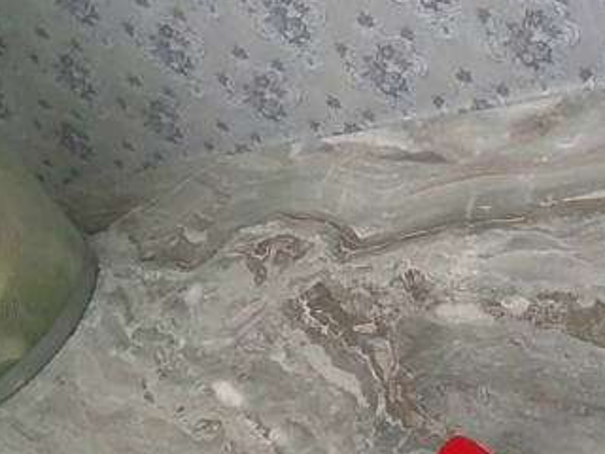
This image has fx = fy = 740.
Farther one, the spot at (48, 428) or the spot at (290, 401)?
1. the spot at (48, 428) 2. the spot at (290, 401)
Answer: 1
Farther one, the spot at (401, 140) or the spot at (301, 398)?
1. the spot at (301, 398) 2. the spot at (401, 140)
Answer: 2
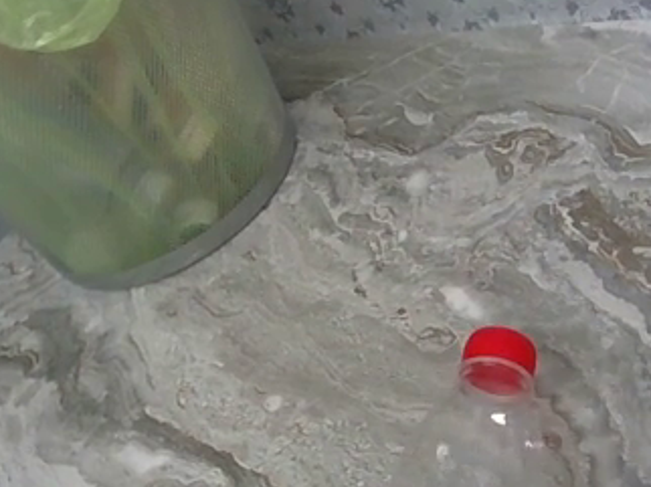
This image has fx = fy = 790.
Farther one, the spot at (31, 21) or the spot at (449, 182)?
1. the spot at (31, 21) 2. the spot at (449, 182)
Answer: 2
